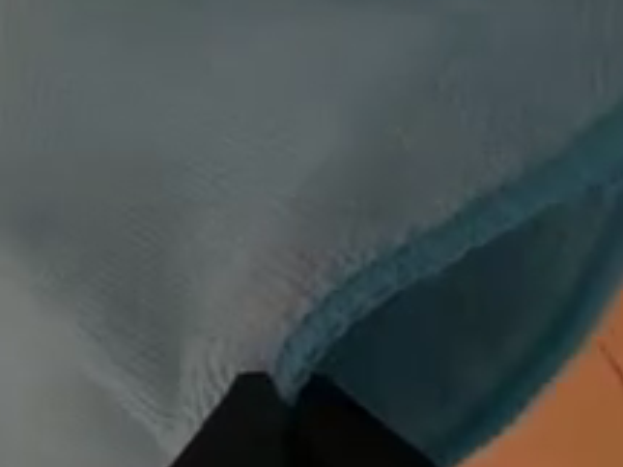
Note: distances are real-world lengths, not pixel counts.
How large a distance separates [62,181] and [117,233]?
0.60 inches

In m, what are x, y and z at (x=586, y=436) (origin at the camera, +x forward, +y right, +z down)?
(0.201, 0.057, 0.042)

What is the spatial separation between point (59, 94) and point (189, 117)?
26 mm

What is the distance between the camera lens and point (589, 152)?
14.8 cm

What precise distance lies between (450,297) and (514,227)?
16 millimetres

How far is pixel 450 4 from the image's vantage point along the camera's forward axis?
0.155 metres

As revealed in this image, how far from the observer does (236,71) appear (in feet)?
0.543

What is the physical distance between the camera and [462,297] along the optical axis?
125 mm

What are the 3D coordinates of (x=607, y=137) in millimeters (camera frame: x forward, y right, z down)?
(149, 44, -14)

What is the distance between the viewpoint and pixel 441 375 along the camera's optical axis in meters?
0.121

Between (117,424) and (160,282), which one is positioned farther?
(117,424)

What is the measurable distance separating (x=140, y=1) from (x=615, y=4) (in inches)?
3.11

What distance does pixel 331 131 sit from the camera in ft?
0.522

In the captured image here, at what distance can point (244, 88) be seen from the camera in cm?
16.5

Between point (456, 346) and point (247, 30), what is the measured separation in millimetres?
71

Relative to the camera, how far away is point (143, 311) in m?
0.174

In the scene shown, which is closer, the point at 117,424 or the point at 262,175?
the point at 262,175

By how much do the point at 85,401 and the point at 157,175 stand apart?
57 mm

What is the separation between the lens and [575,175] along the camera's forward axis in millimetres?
145

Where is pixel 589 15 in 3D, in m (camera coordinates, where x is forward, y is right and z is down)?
(0.151, 0.042, -0.033)
